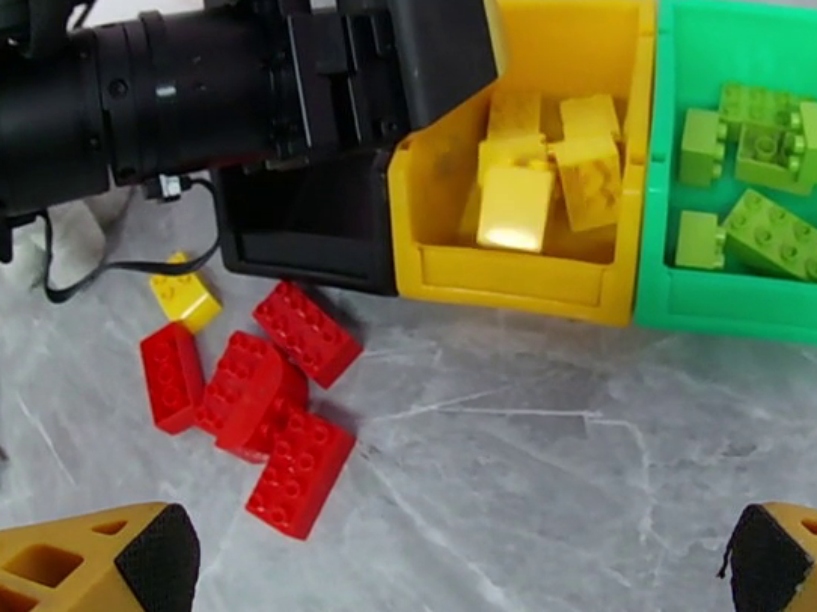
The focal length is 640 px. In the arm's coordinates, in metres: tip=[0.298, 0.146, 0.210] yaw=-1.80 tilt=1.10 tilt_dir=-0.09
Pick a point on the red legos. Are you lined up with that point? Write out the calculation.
Red legos: pixel (269, 383)
Where the gripper would land if lowered vertically: (578, 591)
Gap right in the image ≈ -0.149 m
Gap up in the image ≈ 0.107 m
Image right, in the arm's axes = (cos(yaw), sin(yaw)) = (cos(-1.80), sin(-1.80)) = (-0.227, -0.974)
Image up, in the arm's axes = (-sin(yaw), cos(yaw)) = (0.974, -0.227)
Move = gap right · image right + gap up · image up = -0.149 · (-0.227, -0.974) + 0.107 · (0.974, -0.227) = (0.138, 0.121) m
Target = tip + move = (0.298, 0.146) + (0.138, 0.121) = (0.436, 0.267) m
Distance to move = √(0.138² + 0.121²) = 0.184 m
Lined up (within 0.02 m)? 0.184 ≥ 0.02, so no
